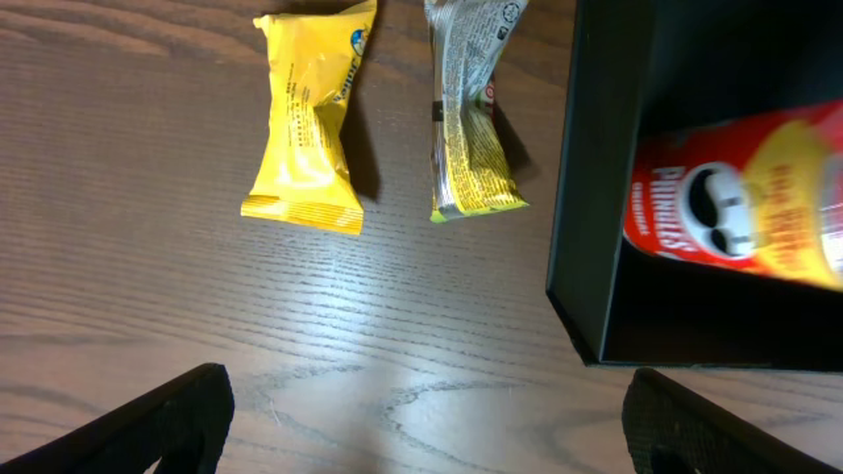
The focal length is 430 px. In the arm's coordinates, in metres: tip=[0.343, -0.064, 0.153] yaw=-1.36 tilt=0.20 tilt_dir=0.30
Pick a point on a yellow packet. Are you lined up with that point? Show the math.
Yellow packet: pixel (303, 195)
Where the gripper would land: (429, 225)
Gap right in the picture ≈ -0.064 m
Gap up in the picture ≈ 0.022 m
Picture right, in the arm's axes = (cos(yaw), sin(yaw)) = (cos(-1.36), sin(-1.36)) = (0.209, -0.978)
Picture up, in the arm's axes = (-sin(yaw), cos(yaw)) = (0.978, 0.209)
Move = gap right * picture right + gap up * picture up = -0.064 * (0.209, -0.978) + 0.022 * (0.978, 0.209) = (0.008, 0.067) m
Goal = tip + move = (0.343, -0.064) + (0.008, 0.067) = (0.351, 0.003) m
Distance to move = sqrt(0.008^2 + 0.067^2) = 0.067 m
Lined up (within 0.02 m)? 0.067 >= 0.02, so no
